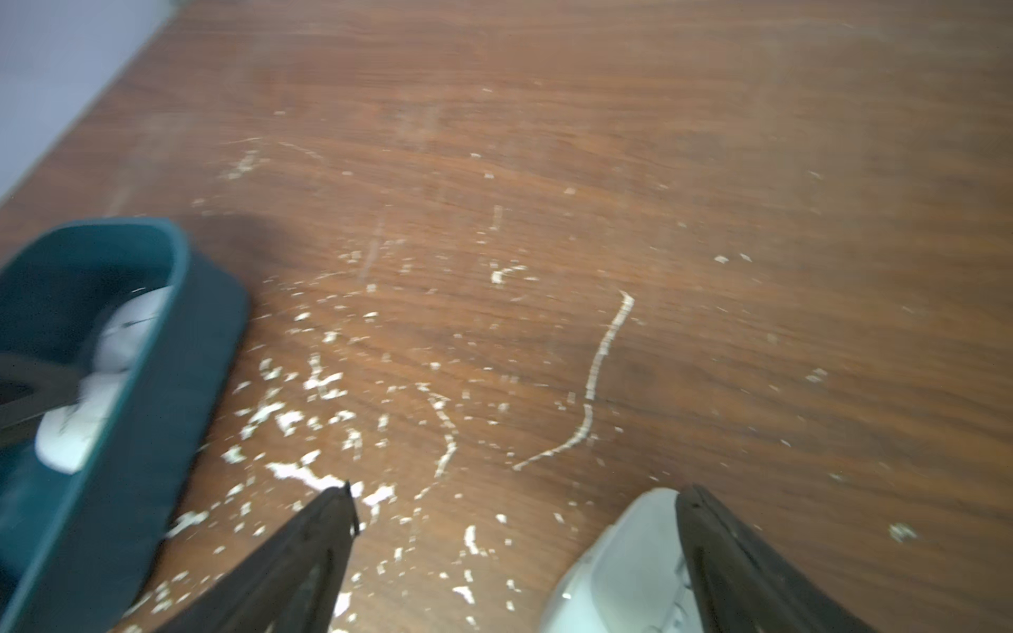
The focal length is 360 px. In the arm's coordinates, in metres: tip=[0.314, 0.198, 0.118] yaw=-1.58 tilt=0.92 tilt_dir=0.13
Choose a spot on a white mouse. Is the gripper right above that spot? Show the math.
White mouse: at (128, 326)
Going straight down, the gripper lands at: (542, 504)
Gap right in the image ≈ -0.286 m
Gap up in the image ≈ 0.101 m
Image right, in the arm's axes = (cos(yaw), sin(yaw)) = (cos(-1.58), sin(-1.58)) = (-0.009, -1.000)
Image up, in the arm's axes = (-sin(yaw), cos(yaw)) = (1.000, -0.009)
Move = gap right * image right + gap up * image up = -0.286 * (-0.009, -1.000) + 0.101 * (1.000, -0.009) = (0.104, 0.285) m
Goal = tip + move = (0.314, 0.198) + (0.104, 0.285) = (0.418, 0.483) m
Length of the move = sqrt(0.104^2 + 0.285^2) = 0.303 m
Lined up (within 0.02 m)? 0.303 >= 0.02, so no
